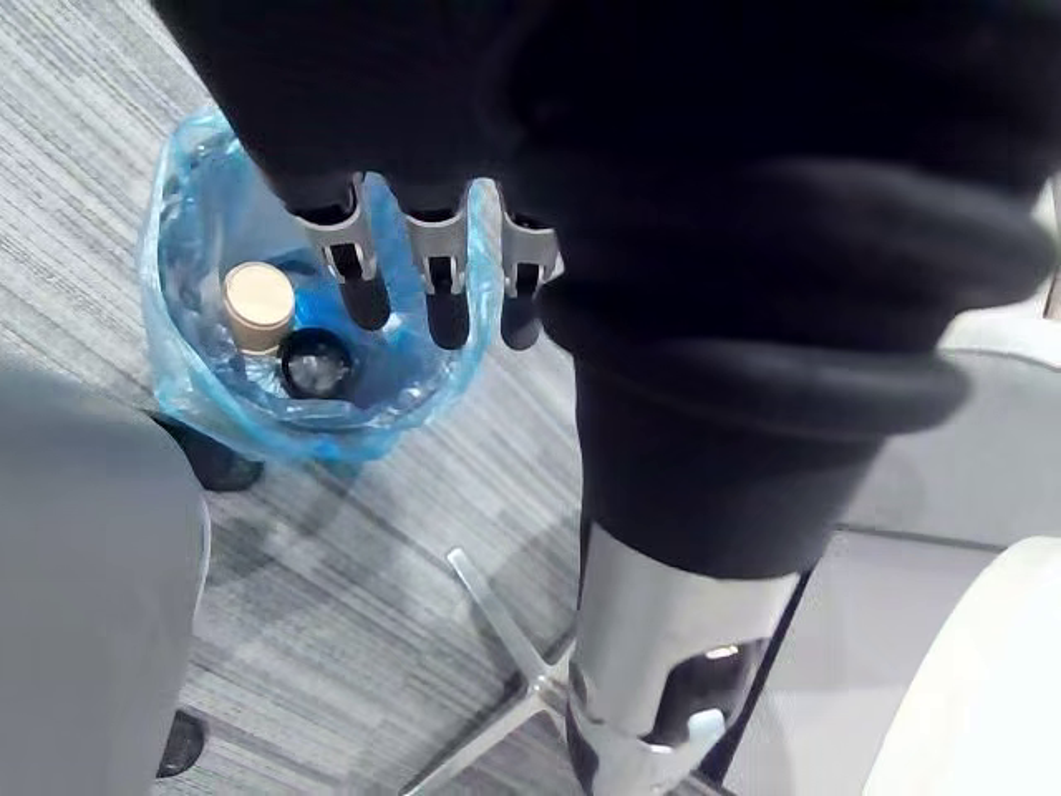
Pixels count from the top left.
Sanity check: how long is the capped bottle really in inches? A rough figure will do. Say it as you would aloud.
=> Three inches.
